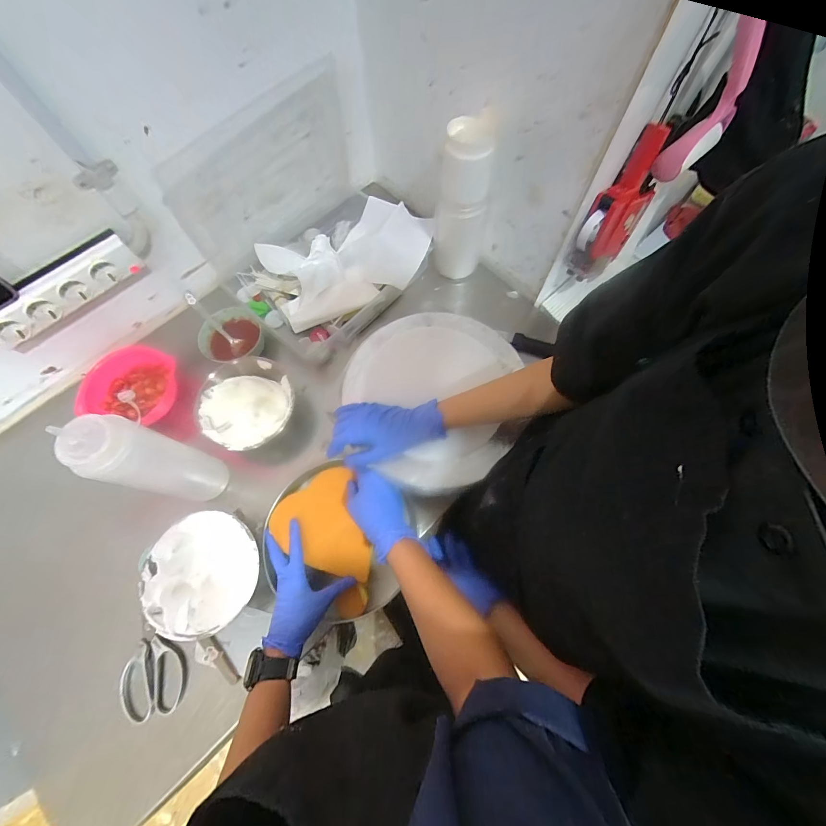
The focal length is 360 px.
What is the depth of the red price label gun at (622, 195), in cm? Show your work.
Opposite edges: (669, 124), (575, 278)
Actual size ≈ 29.2 cm
Apparent size = √((669 − 575)² + (278 − 124)²) = 180 px
Depth = focal length × actual size ÷ apparent size = 360 × 29.2 ÷ 180 = 58.4 cm
